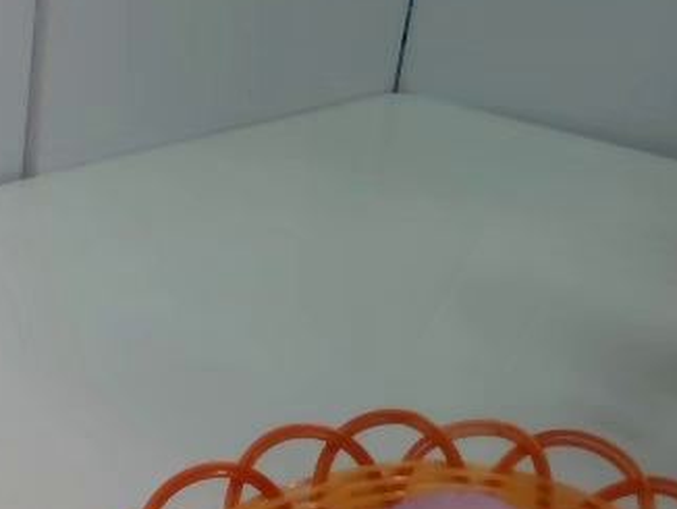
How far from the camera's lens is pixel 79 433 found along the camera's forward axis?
0.381m

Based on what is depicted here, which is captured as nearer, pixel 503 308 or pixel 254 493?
pixel 254 493

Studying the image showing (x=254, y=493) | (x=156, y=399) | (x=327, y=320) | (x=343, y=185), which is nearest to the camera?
(x=254, y=493)

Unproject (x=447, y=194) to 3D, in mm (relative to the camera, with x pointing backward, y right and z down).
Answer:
(-677, 58, -32)

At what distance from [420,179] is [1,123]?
23.7 centimetres

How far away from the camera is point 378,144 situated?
753mm

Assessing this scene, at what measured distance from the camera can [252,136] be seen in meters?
0.725

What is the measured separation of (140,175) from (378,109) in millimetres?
254

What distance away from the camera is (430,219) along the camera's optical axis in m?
0.630

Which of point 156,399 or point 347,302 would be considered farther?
point 347,302

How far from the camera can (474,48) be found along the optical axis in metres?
0.860

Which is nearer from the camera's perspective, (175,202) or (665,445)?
(665,445)

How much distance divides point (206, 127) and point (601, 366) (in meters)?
0.296

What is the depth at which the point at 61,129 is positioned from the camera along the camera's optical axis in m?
0.598

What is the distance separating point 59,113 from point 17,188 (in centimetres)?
4.2

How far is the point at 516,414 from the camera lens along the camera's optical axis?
44.1 cm

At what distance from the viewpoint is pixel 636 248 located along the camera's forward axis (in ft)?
2.086

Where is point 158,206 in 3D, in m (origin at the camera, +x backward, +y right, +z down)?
(-0.586, -0.084, -0.022)

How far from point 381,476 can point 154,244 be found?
0.785 feet

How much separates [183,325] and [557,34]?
0.452m

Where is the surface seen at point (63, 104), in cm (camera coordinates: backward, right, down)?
(-59.4, -13.1, -7.1)

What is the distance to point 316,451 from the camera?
1.291 ft

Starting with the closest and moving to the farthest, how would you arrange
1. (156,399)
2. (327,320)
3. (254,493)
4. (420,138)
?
(254,493)
(156,399)
(327,320)
(420,138)
